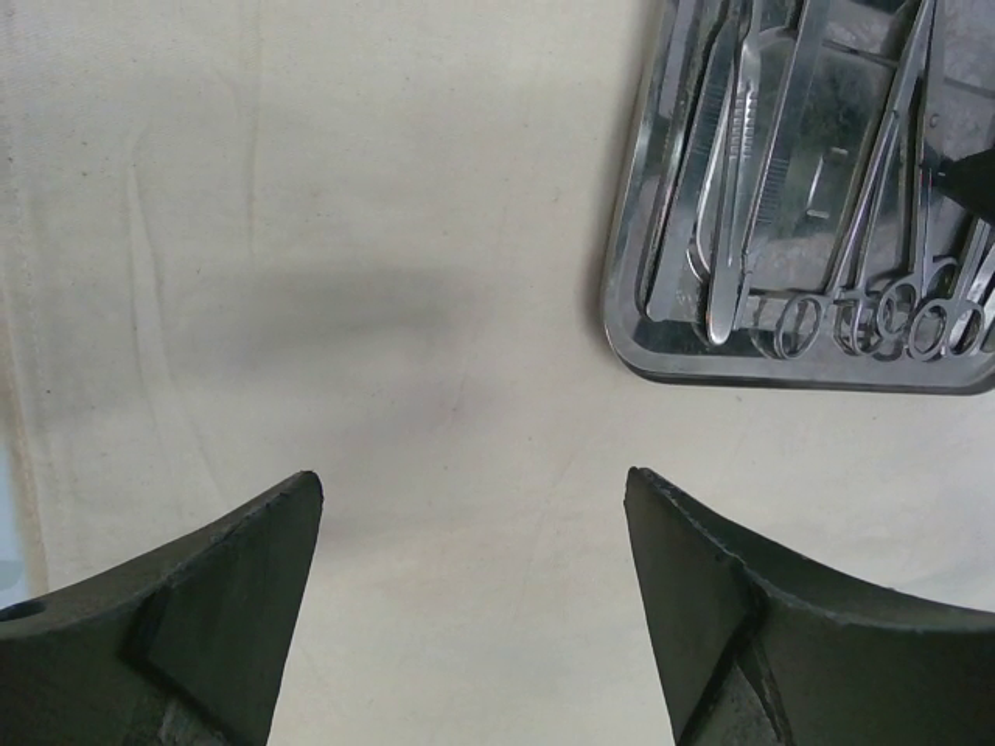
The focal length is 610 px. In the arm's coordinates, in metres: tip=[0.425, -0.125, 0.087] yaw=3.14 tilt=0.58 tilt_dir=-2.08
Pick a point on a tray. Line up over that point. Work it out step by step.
Tray: pixel (658, 275)
Spot straight below the gripper: (420, 383)
Offset right in the picture ≈ 0.088 m
Offset up in the picture ≈ 0.034 m
Picture right, in the arm's axes = (cos(yaw), sin(yaw)) = (cos(3.14), sin(3.14)) = (-1.000, 0.002)
Picture up, in the arm's axes = (-sin(yaw), cos(yaw)) = (-0.002, -1.000)
Move = offset right × picture right + offset up × picture up = 0.088 × (-1.000, 0.002) + 0.034 × (-0.002, -1.000) = (-0.088, -0.034) m
New position = tip + move = (0.425, -0.125) + (-0.088, -0.034) = (0.337, -0.159) m
Distance to move = √((-0.088)² + (-0.034)²) = 0.094 m
Lined up already (within 0.02 m)? 0.094 ≥ 0.02, so no
